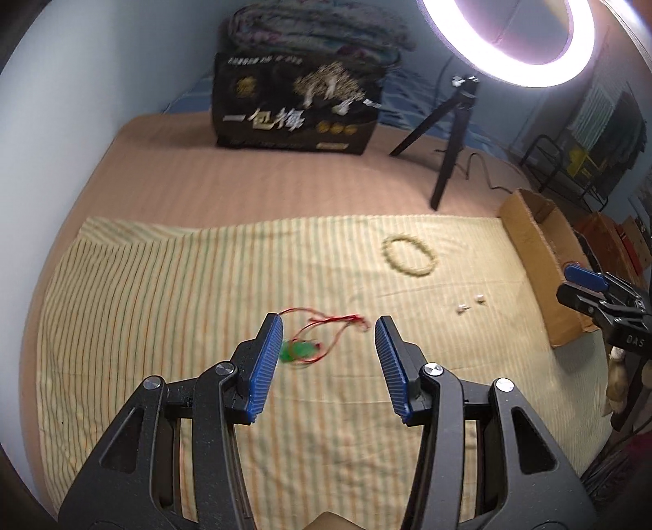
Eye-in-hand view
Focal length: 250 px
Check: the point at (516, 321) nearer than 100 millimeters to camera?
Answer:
no
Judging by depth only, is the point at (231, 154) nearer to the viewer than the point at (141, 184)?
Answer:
no
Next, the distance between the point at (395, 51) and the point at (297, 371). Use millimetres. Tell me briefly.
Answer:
~1107 millimeters
